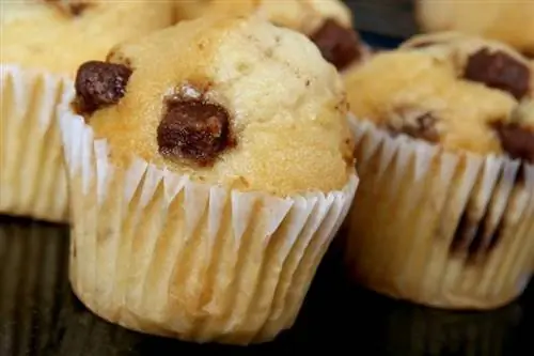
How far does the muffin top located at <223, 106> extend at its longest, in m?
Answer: 0.047 meters
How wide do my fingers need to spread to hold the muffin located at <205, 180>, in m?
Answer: 0.048 meters
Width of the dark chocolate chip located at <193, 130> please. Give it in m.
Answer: 0.012 meters
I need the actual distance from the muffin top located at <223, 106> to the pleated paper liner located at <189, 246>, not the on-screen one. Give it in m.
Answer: 0.024 meters
